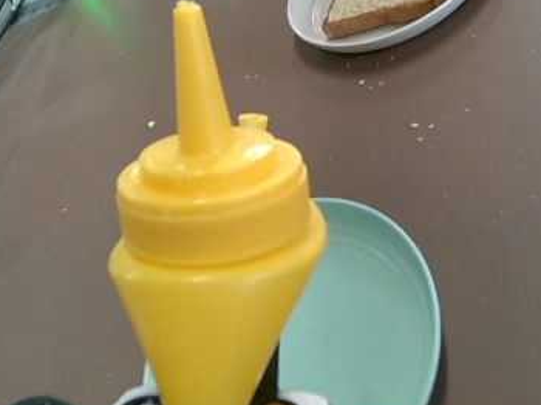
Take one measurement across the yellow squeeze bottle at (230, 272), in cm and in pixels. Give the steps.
Physical size ≈ 3.6 cm
Endpoints: (121, 238), (298, 294)
Size in the image = sqrt((298 - 121)^2 + (294 - 238)^2) = 186 px
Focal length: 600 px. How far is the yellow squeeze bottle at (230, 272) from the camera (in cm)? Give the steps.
Depth = focal length * physical size / size in the image = 600 * 3.6 / 186 = 11.6 cm
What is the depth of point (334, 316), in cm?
36.9
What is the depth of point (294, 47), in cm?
57.6
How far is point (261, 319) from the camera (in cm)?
11.1
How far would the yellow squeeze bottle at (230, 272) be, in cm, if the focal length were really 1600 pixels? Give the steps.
Depth = focal length * physical size / size in the image = 1600 * 3.6 / 186 = 31.0 cm
